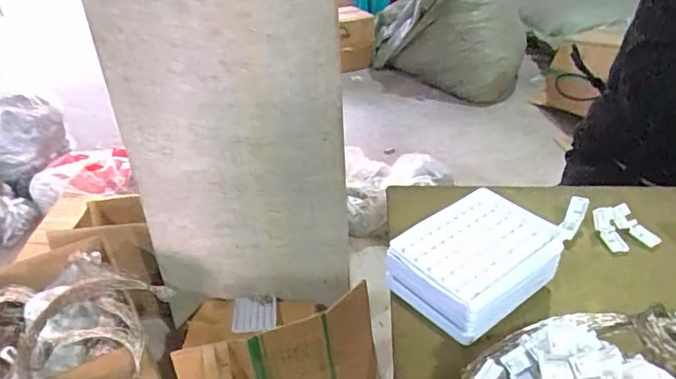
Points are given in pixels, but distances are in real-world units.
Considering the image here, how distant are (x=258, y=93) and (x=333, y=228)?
380 millimetres

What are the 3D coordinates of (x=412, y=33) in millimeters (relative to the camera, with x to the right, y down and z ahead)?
(358, -755, 2511)

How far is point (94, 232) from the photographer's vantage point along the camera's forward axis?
4.051 feet

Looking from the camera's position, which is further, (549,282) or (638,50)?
(638,50)

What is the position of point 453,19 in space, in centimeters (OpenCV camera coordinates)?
(56.0, -82.7, 253.0)

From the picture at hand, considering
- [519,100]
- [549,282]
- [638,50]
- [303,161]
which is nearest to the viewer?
[549,282]

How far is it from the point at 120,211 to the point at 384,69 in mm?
1739

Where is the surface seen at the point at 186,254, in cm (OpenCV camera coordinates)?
(-34.5, 15.0, 118.6)

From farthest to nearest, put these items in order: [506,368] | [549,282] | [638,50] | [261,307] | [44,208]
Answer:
[44,208] > [261,307] > [638,50] > [549,282] > [506,368]

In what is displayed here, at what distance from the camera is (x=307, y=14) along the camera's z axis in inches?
34.17

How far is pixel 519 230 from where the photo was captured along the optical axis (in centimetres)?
46.8

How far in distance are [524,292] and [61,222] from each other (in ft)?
4.543

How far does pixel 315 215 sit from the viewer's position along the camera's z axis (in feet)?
3.768

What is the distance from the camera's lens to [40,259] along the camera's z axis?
1167 mm

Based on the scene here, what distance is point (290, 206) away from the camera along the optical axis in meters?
1.126

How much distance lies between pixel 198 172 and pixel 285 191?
0.596 ft

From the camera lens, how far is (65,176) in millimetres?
1631

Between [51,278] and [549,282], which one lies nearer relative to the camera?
[549,282]

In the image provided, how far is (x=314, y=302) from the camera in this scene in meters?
1.265

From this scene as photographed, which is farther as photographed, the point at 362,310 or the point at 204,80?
the point at 362,310

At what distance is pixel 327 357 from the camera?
1093mm

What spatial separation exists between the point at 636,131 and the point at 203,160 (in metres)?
0.785

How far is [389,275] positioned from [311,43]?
0.553 metres
